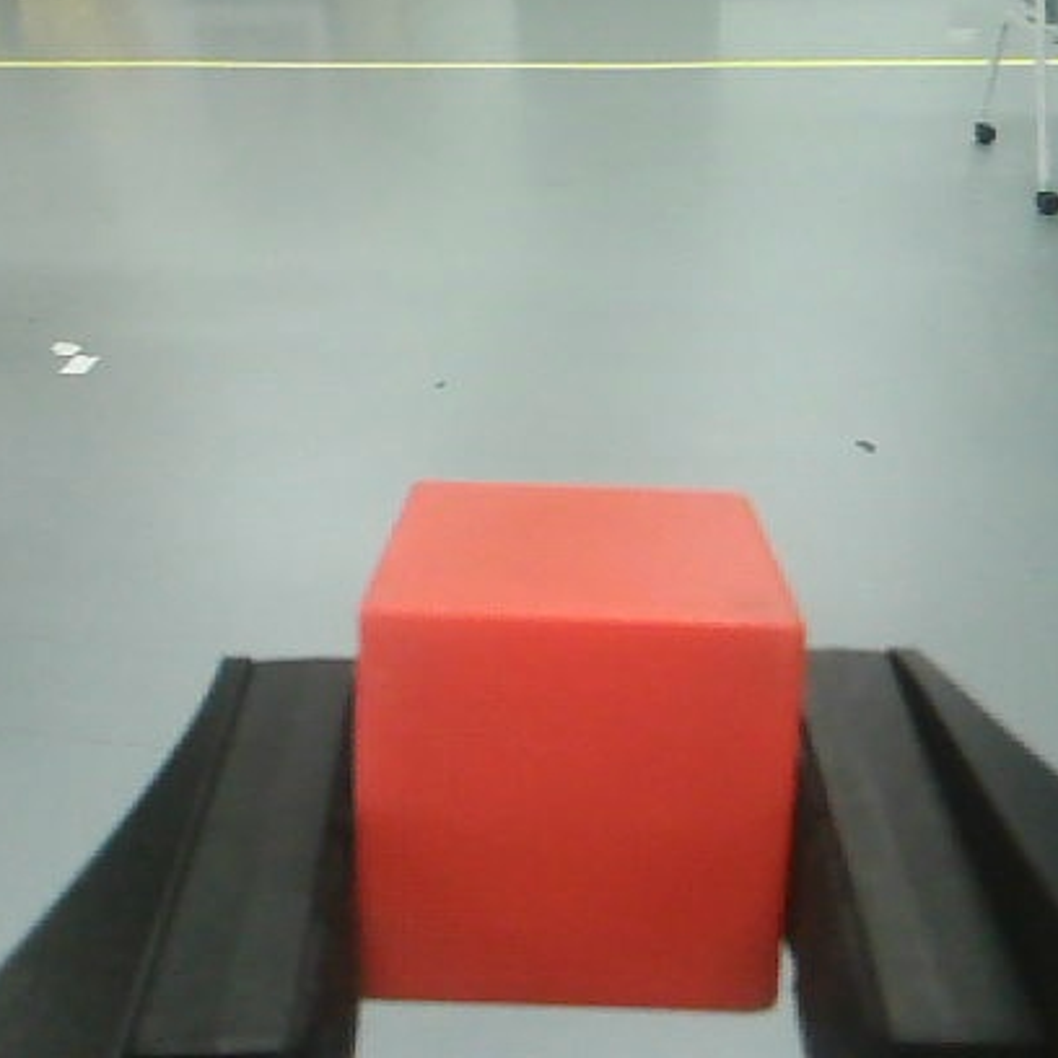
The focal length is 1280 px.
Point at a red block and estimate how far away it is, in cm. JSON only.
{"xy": [582, 680], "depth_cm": 10.4}
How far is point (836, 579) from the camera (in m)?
1.708
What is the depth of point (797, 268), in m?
2.571
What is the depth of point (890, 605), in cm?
165.7
